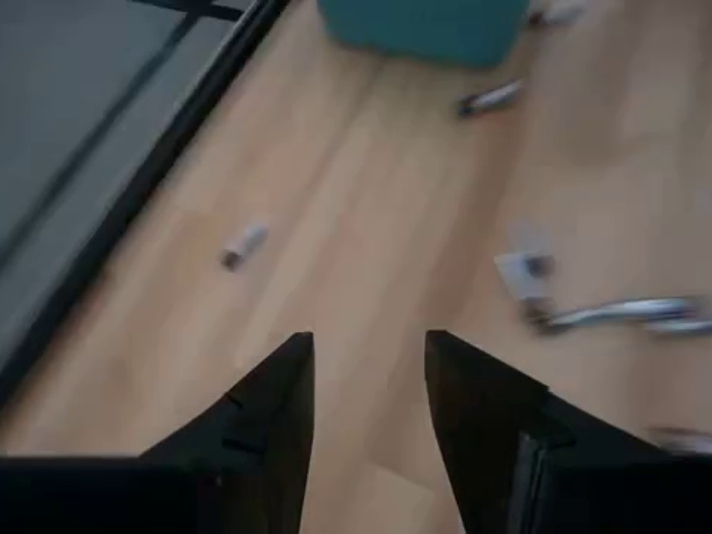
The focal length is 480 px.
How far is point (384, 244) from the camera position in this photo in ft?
1.213

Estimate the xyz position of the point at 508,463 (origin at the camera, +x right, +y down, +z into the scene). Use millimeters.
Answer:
(22, 28, 70)

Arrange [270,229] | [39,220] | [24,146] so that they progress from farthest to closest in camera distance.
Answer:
[24,146]
[39,220]
[270,229]

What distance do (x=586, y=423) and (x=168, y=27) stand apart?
2125 mm

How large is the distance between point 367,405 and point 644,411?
17.0cm

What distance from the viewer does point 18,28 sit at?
187.4 centimetres

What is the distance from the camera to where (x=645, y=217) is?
0.366 meters

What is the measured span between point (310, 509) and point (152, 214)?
26.5 cm

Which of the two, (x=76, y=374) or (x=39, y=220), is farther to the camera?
(x=39, y=220)

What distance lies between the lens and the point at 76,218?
142.0cm

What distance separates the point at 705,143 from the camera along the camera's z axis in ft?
1.287

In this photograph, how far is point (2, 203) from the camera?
146.9cm

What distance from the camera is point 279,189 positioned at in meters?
0.399

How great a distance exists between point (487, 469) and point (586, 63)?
456mm

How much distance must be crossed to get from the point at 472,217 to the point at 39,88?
195.6cm

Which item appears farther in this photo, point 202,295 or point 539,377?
point 202,295

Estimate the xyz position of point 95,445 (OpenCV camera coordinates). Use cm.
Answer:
(-17.8, 12.2, 31.3)

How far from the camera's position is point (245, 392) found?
72mm

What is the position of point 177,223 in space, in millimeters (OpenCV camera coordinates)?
(-149, -37, 391)

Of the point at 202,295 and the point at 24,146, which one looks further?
the point at 24,146

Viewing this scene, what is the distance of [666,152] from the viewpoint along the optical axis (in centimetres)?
39.0

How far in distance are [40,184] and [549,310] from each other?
5.481 feet

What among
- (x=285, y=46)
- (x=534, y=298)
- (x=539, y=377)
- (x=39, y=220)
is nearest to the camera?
(x=539, y=377)
